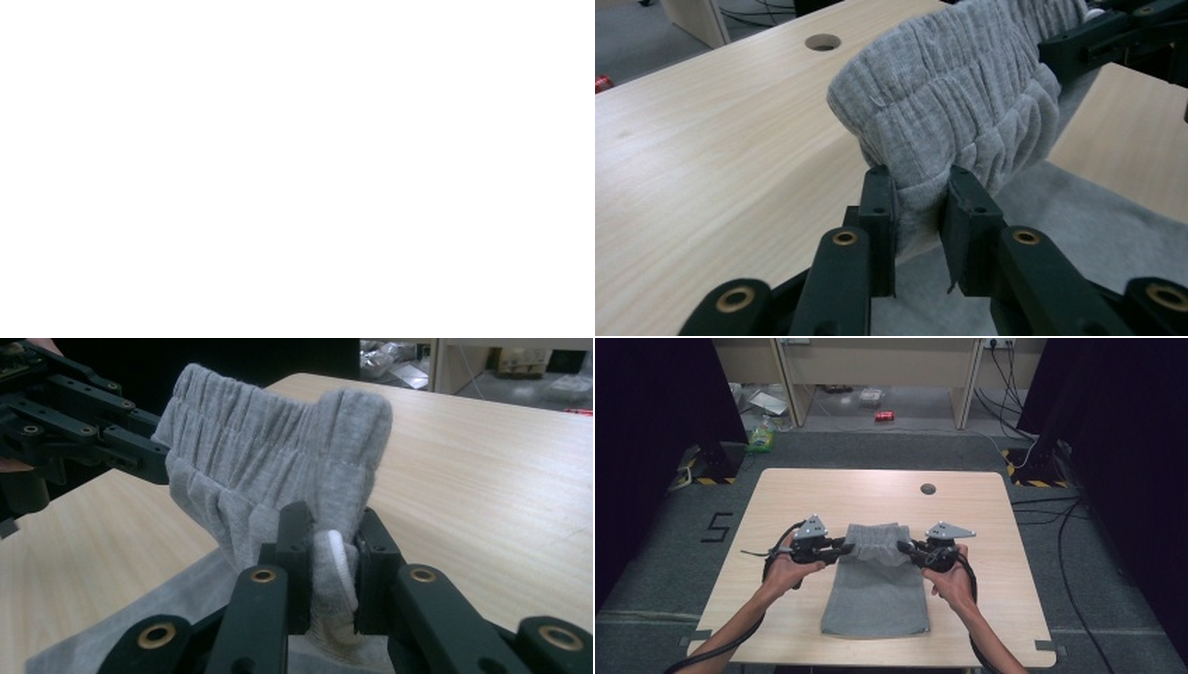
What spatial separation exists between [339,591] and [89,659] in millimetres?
248

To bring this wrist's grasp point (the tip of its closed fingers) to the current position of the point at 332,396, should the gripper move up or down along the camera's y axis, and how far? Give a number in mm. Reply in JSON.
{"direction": "up", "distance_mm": 43}

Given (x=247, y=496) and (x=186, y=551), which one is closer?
(x=247, y=496)

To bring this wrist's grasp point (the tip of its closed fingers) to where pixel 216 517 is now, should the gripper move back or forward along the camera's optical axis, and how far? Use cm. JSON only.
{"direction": "forward", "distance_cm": 3.8}

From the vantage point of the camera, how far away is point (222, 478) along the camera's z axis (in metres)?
0.151

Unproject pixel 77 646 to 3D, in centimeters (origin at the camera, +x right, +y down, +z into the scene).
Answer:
(-17.6, 11.3, 24.4)

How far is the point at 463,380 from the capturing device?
169.9 centimetres

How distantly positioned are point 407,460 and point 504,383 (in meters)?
1.917

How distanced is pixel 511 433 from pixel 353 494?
13.23 inches

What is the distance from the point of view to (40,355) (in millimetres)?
183

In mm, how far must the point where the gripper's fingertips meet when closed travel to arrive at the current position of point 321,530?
22

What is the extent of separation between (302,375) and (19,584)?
0.522 m

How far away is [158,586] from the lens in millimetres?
274

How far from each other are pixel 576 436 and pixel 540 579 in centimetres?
19.6

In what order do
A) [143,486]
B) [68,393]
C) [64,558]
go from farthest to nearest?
[143,486] → [64,558] → [68,393]

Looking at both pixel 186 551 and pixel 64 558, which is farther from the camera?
pixel 64 558

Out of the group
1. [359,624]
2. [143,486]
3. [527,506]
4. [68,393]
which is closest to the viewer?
[359,624]

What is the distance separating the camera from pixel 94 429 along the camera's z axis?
159 millimetres

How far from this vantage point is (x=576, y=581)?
206mm

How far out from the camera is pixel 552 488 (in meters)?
0.267

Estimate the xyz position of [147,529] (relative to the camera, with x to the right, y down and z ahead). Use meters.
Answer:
(-0.165, 0.025, 0.338)

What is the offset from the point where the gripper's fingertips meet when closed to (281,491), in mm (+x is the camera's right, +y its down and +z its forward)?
(-15, -15, 14)

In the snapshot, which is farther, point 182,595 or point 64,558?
point 64,558

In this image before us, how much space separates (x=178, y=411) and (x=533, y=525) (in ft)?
0.909

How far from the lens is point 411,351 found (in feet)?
7.029

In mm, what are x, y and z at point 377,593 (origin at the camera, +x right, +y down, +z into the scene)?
(22, 23, 81)

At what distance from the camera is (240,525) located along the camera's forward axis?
133mm
